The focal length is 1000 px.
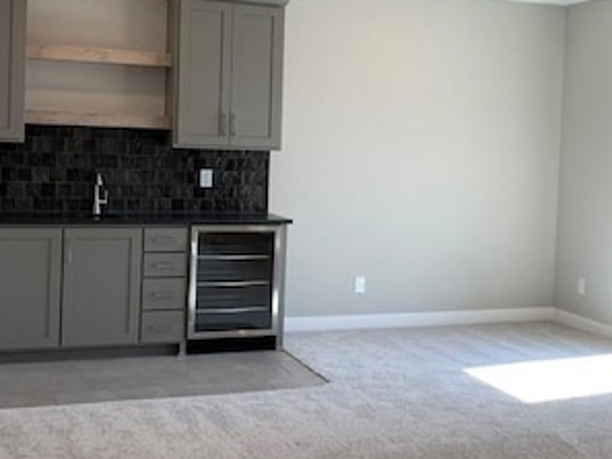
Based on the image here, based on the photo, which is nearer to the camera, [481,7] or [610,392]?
[610,392]

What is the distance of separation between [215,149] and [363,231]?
51.3 inches

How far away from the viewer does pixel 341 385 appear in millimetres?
5623

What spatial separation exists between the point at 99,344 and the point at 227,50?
6.65 ft

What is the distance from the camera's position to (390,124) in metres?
7.34

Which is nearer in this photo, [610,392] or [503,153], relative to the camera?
[610,392]

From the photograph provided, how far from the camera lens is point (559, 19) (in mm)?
7660

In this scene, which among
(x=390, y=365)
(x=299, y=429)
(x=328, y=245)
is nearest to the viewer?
(x=299, y=429)

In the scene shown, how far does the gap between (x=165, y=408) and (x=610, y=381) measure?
2.56 meters

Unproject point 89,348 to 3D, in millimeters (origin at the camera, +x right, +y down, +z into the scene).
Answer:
(-1310, 726, 6326)

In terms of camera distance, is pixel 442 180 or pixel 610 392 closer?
pixel 610 392

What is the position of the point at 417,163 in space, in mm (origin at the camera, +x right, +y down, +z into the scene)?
(834, -494, 7440)

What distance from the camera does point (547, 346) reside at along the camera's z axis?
22.2 feet

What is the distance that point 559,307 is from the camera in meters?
7.78

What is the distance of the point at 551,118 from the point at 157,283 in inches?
133

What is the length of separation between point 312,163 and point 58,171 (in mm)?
1725

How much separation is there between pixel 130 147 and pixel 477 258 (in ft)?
8.96

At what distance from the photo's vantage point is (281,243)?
6.54m

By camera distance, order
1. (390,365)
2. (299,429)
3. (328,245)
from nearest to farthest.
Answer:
(299,429) < (390,365) < (328,245)

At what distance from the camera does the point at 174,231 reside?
6328mm

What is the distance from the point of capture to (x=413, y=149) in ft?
24.4

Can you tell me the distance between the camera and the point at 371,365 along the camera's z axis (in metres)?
6.15

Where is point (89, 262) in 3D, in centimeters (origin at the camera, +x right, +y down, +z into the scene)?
(-129, 19, 619)
